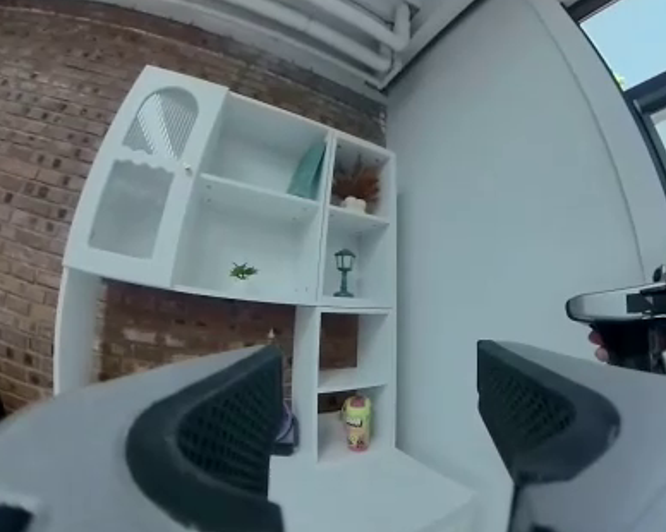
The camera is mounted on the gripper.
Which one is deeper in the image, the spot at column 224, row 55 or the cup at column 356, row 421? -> spot at column 224, row 55
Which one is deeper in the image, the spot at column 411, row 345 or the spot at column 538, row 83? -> spot at column 411, row 345
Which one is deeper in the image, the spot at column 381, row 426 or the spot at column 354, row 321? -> spot at column 354, row 321
